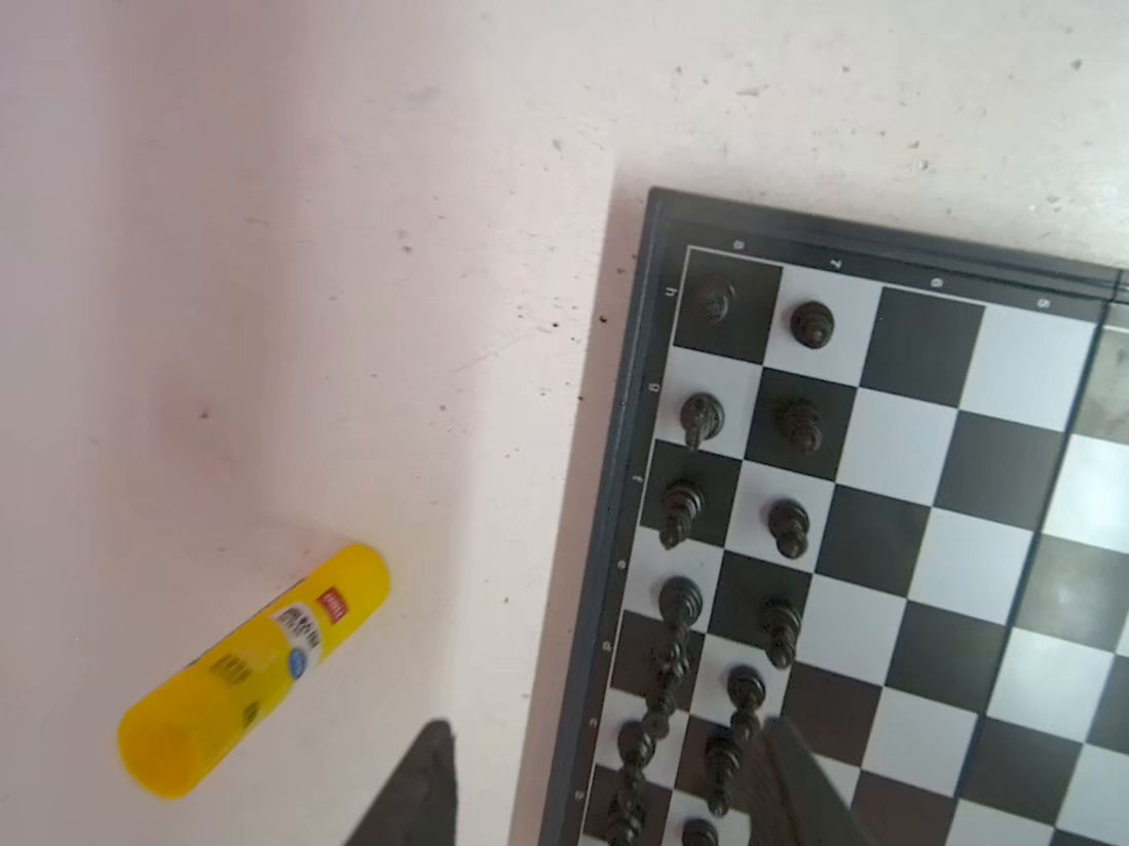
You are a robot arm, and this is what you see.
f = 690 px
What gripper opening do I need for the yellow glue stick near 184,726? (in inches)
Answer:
For the yellow glue stick near 184,726, the width is 0.9 inches.
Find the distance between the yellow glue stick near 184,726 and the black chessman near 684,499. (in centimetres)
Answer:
Between the yellow glue stick near 184,726 and the black chessman near 684,499, the distance is 14.4 centimetres.
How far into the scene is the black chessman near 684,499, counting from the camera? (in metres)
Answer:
Looking through the camera, the black chessman near 684,499 is about 0.208 metres away.
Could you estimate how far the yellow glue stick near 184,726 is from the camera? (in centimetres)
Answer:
The distance from the camera to the yellow glue stick near 184,726 is 17.5 centimetres.
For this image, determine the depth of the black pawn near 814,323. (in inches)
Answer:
The distance between the lens and the black pawn near 814,323 is 7.6 inches.
